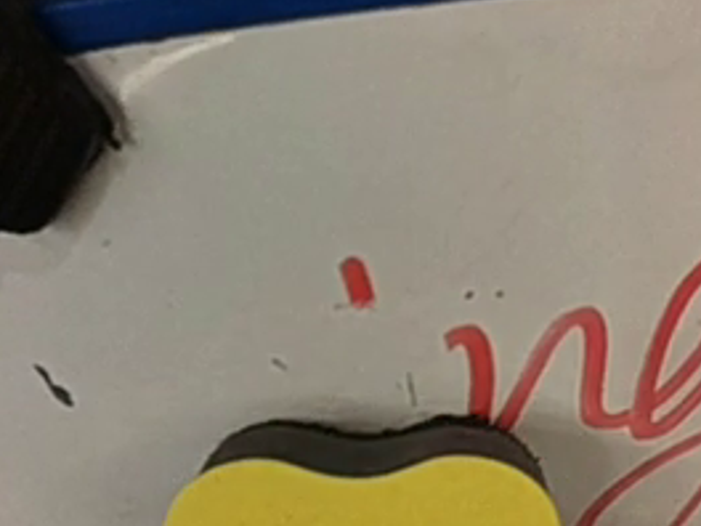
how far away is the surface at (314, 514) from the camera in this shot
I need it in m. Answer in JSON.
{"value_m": 0.083}
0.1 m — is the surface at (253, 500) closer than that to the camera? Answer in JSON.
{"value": true}
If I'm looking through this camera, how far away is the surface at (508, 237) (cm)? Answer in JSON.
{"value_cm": 8.9}
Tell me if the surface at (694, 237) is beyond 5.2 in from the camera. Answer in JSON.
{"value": false}
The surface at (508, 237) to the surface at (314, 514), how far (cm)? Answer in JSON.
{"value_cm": 3.3}
